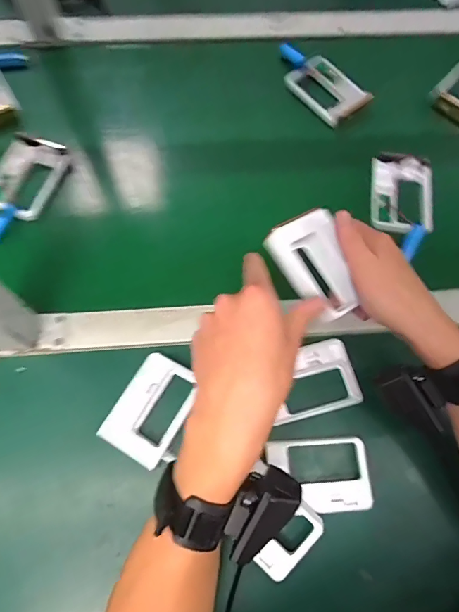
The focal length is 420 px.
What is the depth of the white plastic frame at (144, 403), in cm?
40.3
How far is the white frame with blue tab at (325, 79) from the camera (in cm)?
57.3
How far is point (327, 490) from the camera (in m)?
0.387
